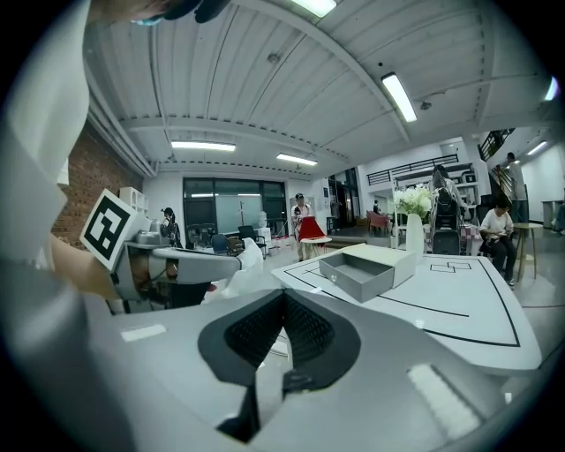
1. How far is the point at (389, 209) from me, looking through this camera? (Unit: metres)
4.10 m
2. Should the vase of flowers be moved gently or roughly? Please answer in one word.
Gently
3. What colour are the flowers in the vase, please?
White, with some green
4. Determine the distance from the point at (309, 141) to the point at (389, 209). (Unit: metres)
3.74 m
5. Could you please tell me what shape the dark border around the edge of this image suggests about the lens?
The dark, rounded border and curved lines suggest a wide-angle fisheye lens.
